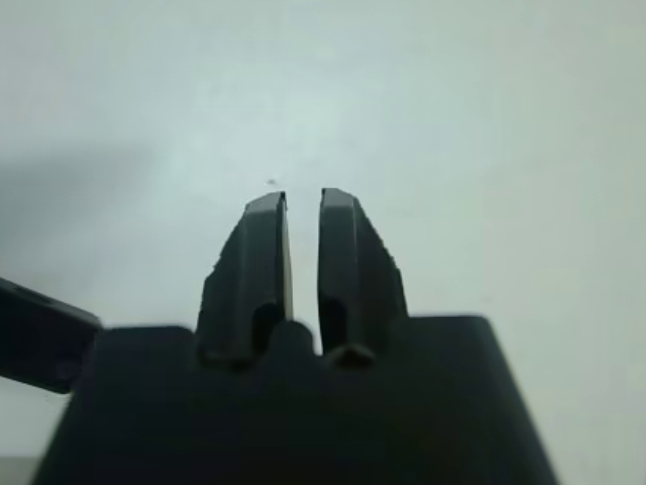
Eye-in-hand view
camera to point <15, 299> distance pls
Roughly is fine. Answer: 152 millimetres or so.
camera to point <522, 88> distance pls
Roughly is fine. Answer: 294 millimetres or so.
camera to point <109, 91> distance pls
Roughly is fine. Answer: 163 millimetres or so.
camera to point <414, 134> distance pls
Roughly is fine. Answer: 252 millimetres or so.
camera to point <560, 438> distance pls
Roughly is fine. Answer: 433 millimetres or so.
